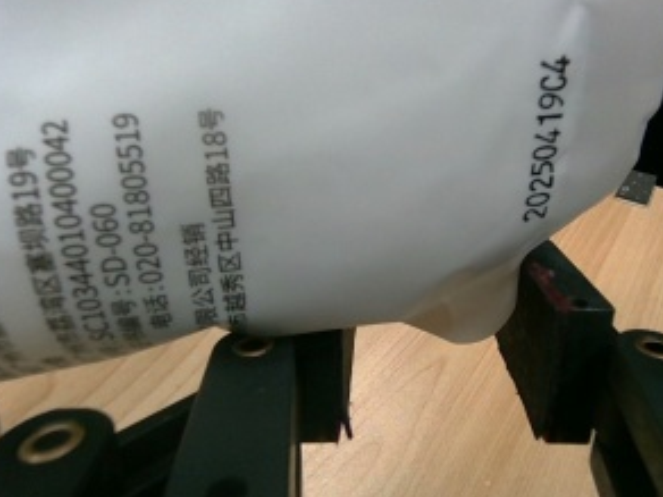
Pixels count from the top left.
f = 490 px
Q: Camera distance of point (5, 459)?
a: 5.5cm
b: 1.3cm
c: 2.7cm
d: 0.6cm
A: a
Q: distance camera point (296, 80)
a: 5.2cm
b: 17.4cm
c: 9.5cm
d: 2.9cm
A: a
Q: So which is further, point (512, 439) or the pouch at (271, 153)?
a: point (512, 439)
b: the pouch at (271, 153)
A: a
Q: Can you tell me which is farther away, point (403, 352) or point (441, 150)?
a: point (403, 352)
b: point (441, 150)
A: a
Q: depth of point (546, 327)
a: 15.2cm
b: 7.1cm
A: b
Q: Can you tell if point (500, 273) is more than 10cm away from the camera?
a: No
b: Yes
A: a
Q: What's the straight distance from point (5, 459) over to the pouch at (271, 153)?
a: 4.3cm
b: 2.3cm
A: a
